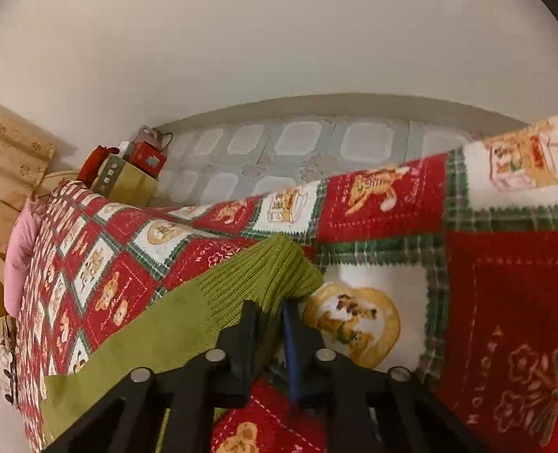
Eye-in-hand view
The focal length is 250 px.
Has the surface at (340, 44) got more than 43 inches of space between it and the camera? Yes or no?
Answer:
no
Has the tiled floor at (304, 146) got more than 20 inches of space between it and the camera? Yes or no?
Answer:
yes
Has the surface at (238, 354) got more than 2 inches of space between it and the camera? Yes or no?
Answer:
yes
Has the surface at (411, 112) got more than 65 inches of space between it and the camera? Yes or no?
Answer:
no
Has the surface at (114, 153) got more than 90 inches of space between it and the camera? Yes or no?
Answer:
no
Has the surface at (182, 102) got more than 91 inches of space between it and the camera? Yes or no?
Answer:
no
